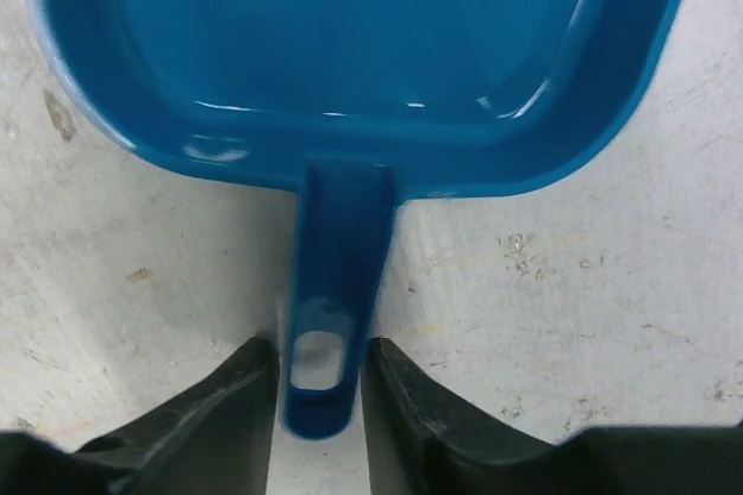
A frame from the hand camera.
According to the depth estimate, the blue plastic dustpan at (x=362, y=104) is 5 inches from the camera.
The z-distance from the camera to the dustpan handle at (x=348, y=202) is 4 inches.
